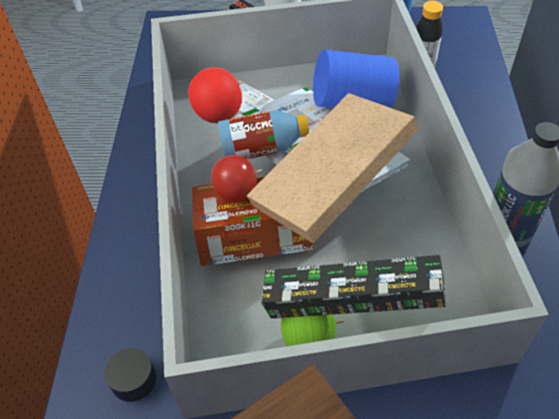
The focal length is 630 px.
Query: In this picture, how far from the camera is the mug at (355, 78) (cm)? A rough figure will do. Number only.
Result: 90
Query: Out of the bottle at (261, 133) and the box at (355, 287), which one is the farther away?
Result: bottle
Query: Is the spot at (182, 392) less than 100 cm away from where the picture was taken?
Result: yes
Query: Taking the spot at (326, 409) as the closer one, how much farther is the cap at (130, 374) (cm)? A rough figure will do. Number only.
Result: 26
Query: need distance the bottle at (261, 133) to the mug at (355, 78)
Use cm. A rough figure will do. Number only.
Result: 18
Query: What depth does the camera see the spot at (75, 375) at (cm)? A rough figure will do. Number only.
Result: 76
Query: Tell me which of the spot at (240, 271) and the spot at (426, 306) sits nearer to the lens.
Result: spot at (426, 306)
